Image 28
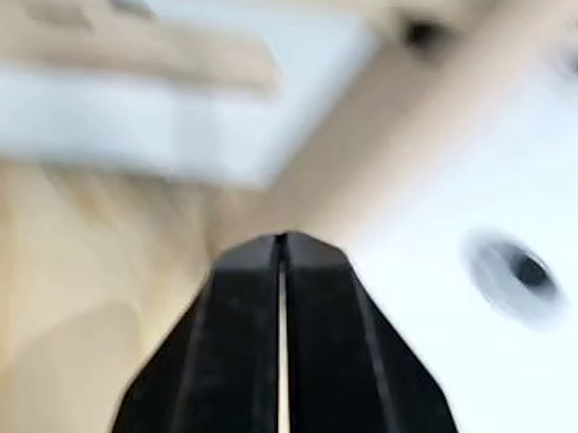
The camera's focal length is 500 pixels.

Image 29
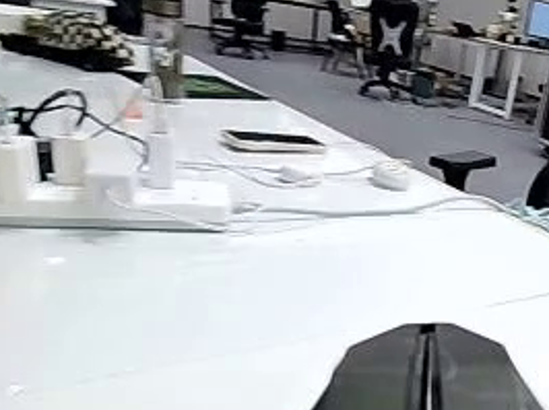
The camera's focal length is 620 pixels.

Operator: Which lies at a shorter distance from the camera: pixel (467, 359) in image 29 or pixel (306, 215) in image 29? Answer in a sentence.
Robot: Of pixel (467, 359) in image 29 and pixel (306, 215) in image 29, the one in front from the camera's view is pixel (467, 359) in image 29.
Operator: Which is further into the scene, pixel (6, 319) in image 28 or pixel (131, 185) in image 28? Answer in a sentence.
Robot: Between pixel (6, 319) in image 28 and pixel (131, 185) in image 28, the object deeper in the scene is pixel (131, 185) in image 28.
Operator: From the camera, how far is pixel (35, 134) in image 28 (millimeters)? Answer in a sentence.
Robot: From where the picture was taken, pixel (35, 134) in image 28 is about 202 millimetres away.
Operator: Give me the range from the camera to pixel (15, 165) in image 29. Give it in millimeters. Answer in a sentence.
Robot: The camera is separated from pixel (15, 165) in image 29 by 660 millimetres.
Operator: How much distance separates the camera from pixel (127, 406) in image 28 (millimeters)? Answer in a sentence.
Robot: Pixel (127, 406) in image 28 appears at a camera distance of 63 millimetres.
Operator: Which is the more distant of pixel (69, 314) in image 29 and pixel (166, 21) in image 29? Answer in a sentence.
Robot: Out of pixel (69, 314) in image 29 and pixel (166, 21) in image 29, the one further from the camera is pixel (166, 21) in image 29.
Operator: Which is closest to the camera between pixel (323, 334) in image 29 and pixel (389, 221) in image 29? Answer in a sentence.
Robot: Of pixel (323, 334) in image 29 and pixel (389, 221) in image 29, the camera is closer to pixel (323, 334) in image 29.
